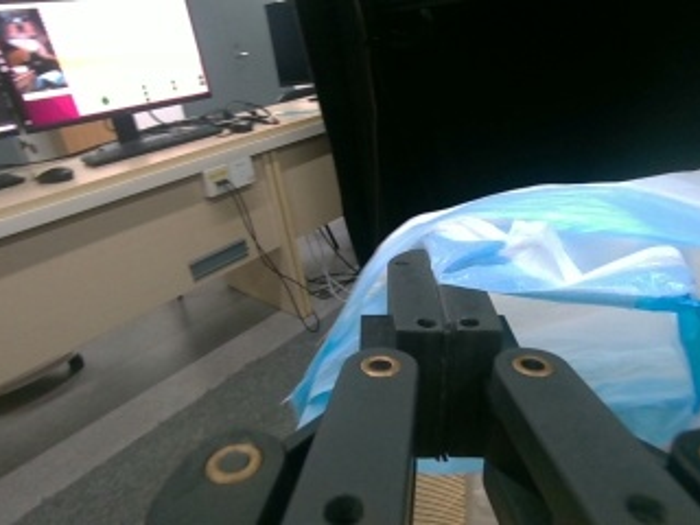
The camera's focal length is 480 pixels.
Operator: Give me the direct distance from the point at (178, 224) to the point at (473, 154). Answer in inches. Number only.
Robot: 36.3
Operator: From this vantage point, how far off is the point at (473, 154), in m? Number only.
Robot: 1.441
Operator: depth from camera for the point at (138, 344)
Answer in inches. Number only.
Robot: 74.8
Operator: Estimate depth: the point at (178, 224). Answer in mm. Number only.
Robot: 1462
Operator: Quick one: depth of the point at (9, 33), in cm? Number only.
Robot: 137.9
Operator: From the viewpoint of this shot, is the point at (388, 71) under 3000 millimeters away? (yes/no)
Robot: yes
